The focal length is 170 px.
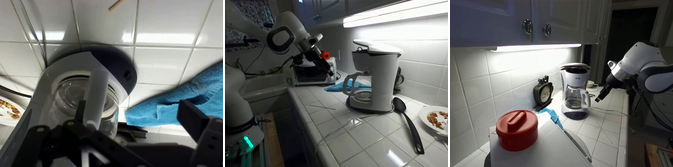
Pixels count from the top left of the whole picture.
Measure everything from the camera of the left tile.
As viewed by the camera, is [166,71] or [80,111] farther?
[166,71]

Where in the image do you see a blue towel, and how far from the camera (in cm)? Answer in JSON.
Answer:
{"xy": [160, 111], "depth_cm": 44.1}

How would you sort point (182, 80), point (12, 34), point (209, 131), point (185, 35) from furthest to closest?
point (182, 80), point (12, 34), point (185, 35), point (209, 131)

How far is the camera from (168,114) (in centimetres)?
47.1

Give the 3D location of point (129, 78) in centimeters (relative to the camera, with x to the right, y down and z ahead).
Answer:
(3.8, -1.1, 36.0)

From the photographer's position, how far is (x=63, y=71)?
33.9 centimetres

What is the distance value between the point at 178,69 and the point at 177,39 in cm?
7.7

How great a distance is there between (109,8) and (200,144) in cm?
25.2

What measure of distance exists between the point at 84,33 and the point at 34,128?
0.256 m

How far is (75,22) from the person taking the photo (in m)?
0.311

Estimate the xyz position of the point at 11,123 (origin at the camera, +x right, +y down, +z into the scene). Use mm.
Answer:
(-386, 155, 632)

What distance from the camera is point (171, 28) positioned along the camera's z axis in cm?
30.1

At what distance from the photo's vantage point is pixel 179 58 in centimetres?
35.0

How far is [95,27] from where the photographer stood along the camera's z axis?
1.033 ft

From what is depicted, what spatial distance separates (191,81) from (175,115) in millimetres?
139

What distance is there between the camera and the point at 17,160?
3.20 inches

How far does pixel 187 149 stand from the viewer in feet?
0.313

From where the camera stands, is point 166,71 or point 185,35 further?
point 166,71
